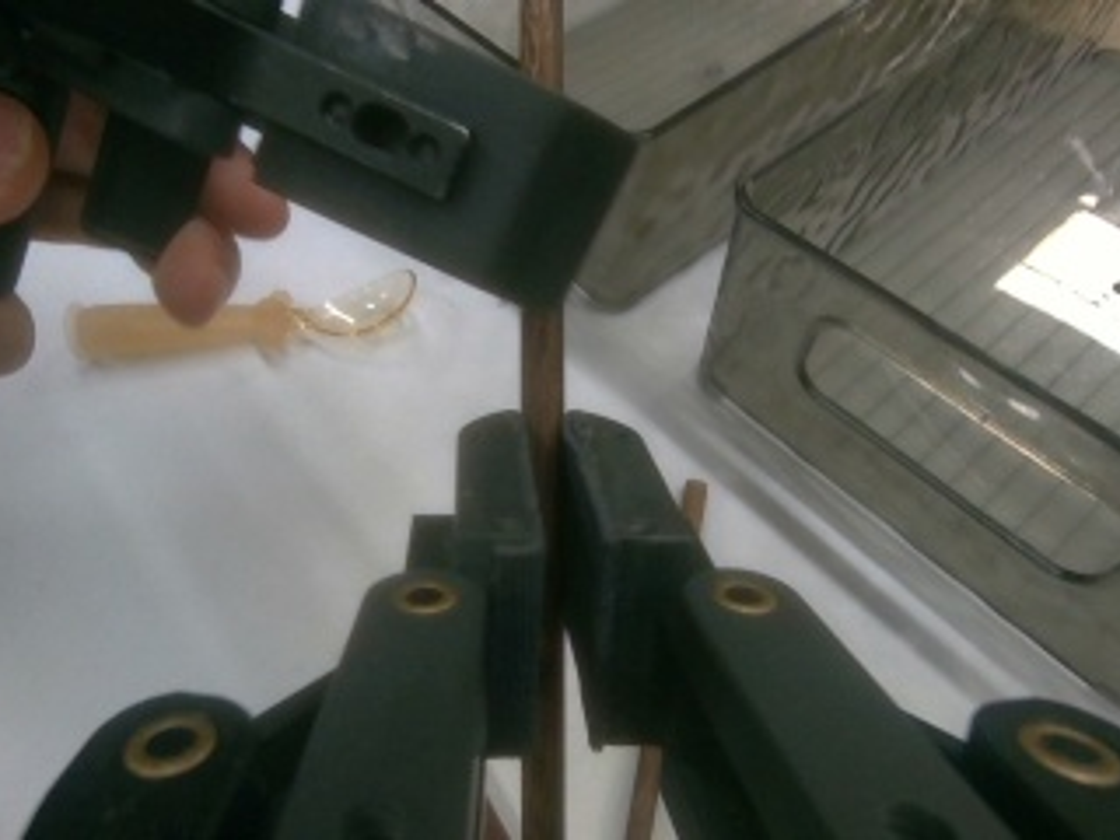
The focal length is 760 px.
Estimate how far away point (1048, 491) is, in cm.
22.0
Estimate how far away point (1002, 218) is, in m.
0.279
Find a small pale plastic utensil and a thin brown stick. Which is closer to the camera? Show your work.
Small pale plastic utensil: pixel (124, 330), depth ~ 27.4 cm
Thin brown stick: pixel (638, 796), depth ~ 19.0 cm
Depths: 19.0 < 27.4
Closer to the camera: thin brown stick
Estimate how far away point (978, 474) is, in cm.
22.5
